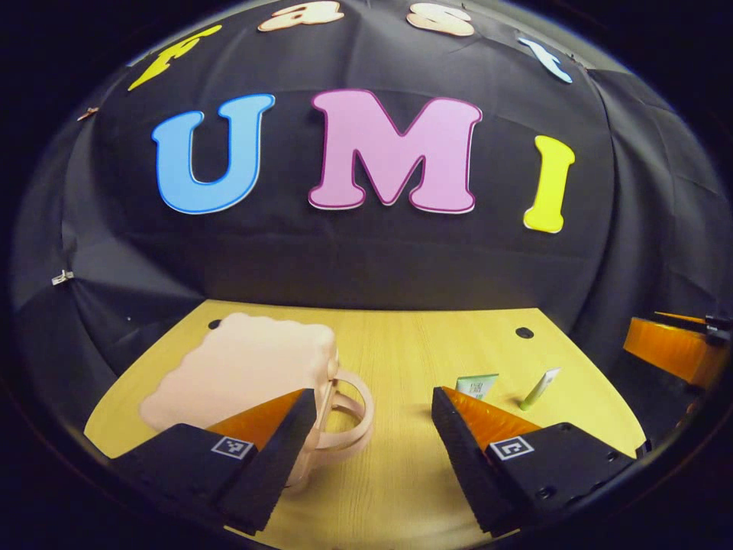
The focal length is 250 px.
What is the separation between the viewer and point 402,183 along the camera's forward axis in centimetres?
44.9

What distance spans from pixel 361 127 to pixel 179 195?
0.45m

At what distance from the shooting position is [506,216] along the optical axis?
0.48m

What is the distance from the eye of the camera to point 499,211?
0.47 m

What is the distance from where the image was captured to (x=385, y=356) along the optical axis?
488mm

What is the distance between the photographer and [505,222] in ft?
1.60

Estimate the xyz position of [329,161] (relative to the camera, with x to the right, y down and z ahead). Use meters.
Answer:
(-0.073, -0.250, 0.425)

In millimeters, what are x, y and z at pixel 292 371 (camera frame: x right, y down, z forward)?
(-93, 136, 273)

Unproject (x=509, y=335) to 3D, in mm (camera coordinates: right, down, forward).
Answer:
(363, 174, 526)

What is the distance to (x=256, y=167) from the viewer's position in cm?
42.1

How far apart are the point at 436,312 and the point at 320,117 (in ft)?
1.99

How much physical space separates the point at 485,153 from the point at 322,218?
0.38 meters

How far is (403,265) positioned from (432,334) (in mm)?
202

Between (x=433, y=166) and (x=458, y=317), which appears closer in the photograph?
(x=433, y=166)

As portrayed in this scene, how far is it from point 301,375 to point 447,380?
11.65 inches

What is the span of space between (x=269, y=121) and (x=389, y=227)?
36.5 centimetres

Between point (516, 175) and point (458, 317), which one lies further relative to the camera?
point (458, 317)

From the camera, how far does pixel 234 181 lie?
1.409ft

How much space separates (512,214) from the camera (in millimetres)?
473

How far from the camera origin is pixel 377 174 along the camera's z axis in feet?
1.44
